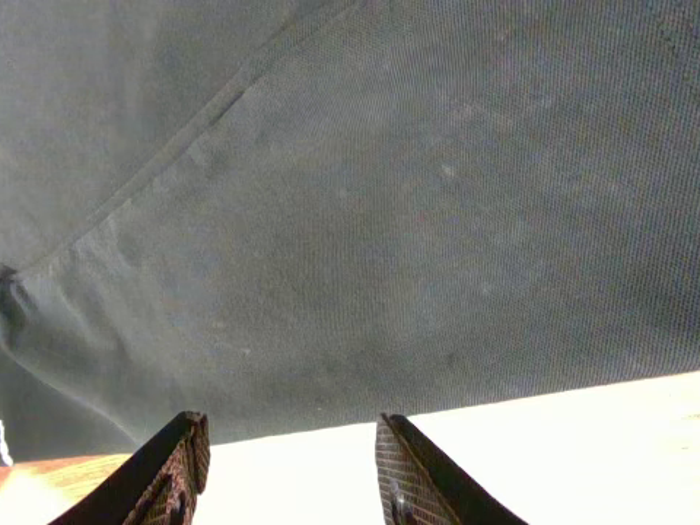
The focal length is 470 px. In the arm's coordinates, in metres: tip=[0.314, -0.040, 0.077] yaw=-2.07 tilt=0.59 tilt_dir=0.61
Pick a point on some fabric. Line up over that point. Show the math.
Fabric: at (290, 216)
Going straight down, the gripper lands at: (421, 321)
Gap right in the image ≈ -0.055 m
Gap up in the image ≈ 0.035 m
Image right, in the arm's axes = (cos(yaw), sin(yaw)) = (cos(-2.07), sin(-2.07)) = (-0.479, -0.878)
Image up, in the arm's axes = (-sin(yaw), cos(yaw)) = (0.878, -0.479)
Move = gap right × image right + gap up × image up = -0.055 × (-0.479, -0.878) + 0.035 × (0.878, -0.479) = (0.057, 0.032) m
Goal = tip + move = (0.314, -0.040) + (0.057, 0.032) = (0.371, -0.008) m
Length of the move = √(0.057² + 0.032²) = 0.065 m
Lined up already (within 0.02 m)? 0.065 ≥ 0.02, so no
